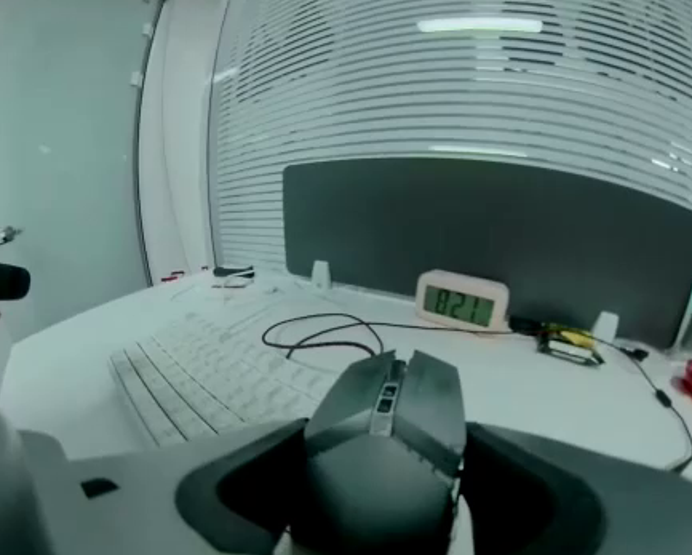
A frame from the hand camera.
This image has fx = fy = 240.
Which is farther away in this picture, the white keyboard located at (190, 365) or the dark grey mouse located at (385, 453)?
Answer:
The white keyboard, I'd say.
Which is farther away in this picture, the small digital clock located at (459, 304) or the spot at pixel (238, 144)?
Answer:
The spot at pixel (238, 144), I'd say.
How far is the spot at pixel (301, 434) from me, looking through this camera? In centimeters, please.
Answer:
The depth is 7.6 cm.
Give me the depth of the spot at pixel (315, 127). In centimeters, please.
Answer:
Roughly 51.1 cm.
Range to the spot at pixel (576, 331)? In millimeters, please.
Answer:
252 mm from the camera.
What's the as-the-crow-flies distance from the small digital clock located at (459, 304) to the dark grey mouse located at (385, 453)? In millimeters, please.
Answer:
Estimated: 302 mm.
